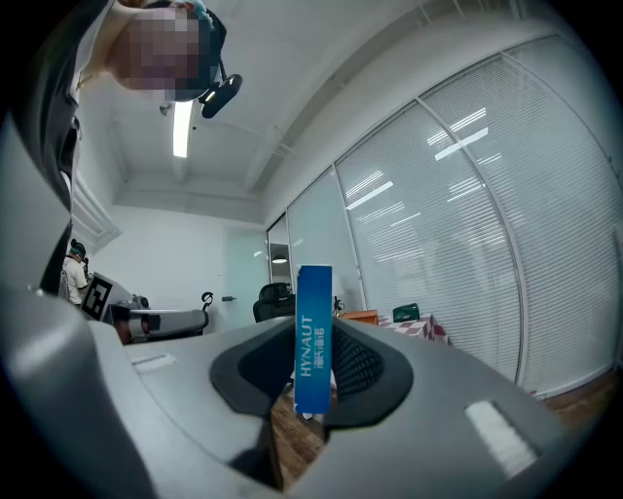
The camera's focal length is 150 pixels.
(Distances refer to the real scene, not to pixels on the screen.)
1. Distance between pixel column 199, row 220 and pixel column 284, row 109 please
236.5 centimetres
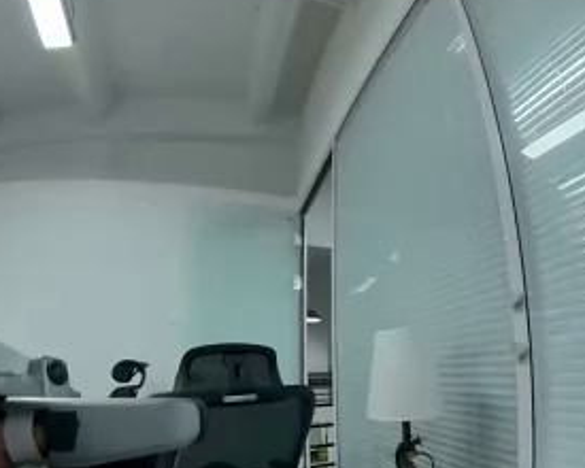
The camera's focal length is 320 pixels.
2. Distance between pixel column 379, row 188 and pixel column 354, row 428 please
98.4 centimetres
